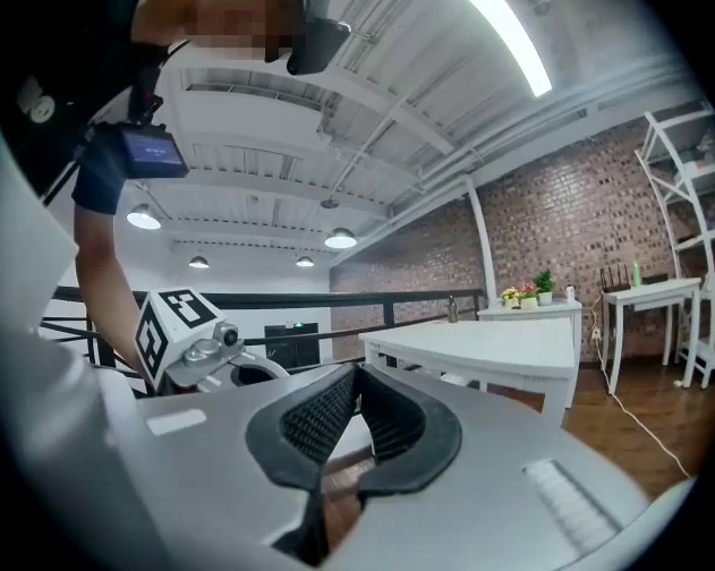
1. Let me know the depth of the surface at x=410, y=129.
about 4.4 ft
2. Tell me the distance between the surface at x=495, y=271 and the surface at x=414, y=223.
about 5.3 ft
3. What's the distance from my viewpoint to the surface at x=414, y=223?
about 9.3 ft
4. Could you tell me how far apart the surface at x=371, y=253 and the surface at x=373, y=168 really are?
about 7.3 ft
